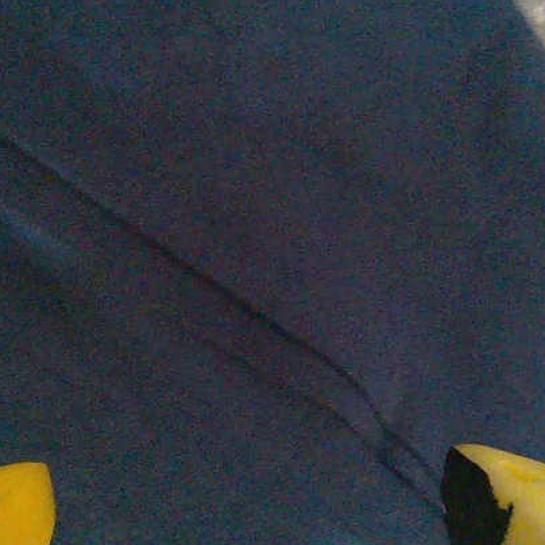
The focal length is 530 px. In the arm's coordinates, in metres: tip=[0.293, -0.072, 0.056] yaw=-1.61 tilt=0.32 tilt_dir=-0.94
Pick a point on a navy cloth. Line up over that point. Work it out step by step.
Navy cloth: pixel (220, 224)
Spot straight below the gripper: (200, 370)
Gap right in the image ≈ 0.007 m
Gap up in the image ≈ 0.038 m
Image right, in the arm's axes = (cos(yaw), sin(yaw)) = (cos(-1.61), sin(-1.61)) = (-0.039, -0.999)
Image up, in the arm's axes = (-sin(yaw), cos(yaw)) = (0.999, -0.039)
Move = gap right × image right + gap up × image up = 0.007 × (-0.039, -0.999) + 0.038 × (0.999, -0.039) = (0.038, -0.008) m
Goal = tip + move = (0.293, -0.072) + (0.038, -0.008) = (0.331, -0.080) m
Distance to move = √(0.038² + (-0.008)²) = 0.039 m
Lined up already (within 0.02 m)? 0.039 ≥ 0.02, so no
